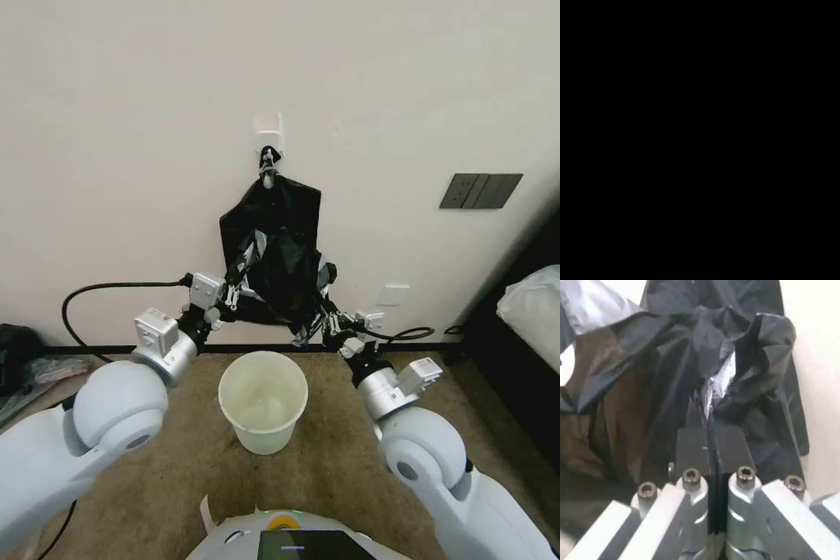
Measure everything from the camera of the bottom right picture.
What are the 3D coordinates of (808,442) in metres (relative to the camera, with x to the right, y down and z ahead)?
(0.196, 0.031, 0.413)

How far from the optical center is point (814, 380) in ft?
1.268

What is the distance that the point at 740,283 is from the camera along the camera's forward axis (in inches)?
14.49

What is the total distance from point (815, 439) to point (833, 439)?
2.9cm

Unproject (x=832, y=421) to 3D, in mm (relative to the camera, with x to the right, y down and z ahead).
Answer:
(233, 3, 403)

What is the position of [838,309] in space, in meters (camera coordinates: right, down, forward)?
(0.208, -0.126, 0.343)

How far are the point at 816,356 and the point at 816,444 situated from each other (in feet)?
0.416

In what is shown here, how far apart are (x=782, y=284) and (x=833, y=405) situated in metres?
0.179

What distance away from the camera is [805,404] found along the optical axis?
0.405 meters

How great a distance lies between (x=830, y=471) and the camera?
0.435m

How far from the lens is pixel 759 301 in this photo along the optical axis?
365 mm

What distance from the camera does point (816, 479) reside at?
0.449 meters

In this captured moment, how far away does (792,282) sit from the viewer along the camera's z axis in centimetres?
34.6

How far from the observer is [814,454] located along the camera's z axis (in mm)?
432

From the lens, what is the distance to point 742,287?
1.207ft
